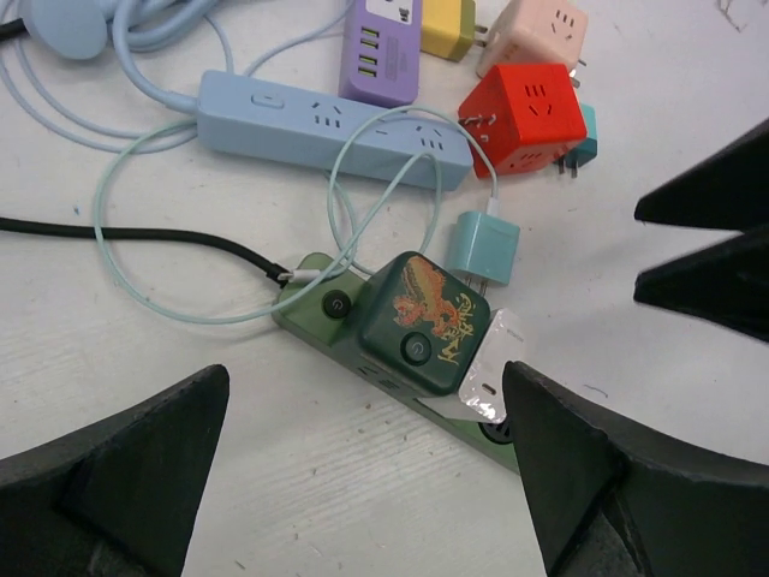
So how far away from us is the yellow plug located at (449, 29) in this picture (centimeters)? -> 34.0 cm.
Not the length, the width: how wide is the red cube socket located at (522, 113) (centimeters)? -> 7.4 cm.
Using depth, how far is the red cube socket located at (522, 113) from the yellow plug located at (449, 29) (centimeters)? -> 9.4 cm.
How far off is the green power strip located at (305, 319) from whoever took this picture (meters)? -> 0.262 m.
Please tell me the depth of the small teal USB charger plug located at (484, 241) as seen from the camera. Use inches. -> 12.3 in.
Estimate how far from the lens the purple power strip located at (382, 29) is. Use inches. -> 12.4 in.
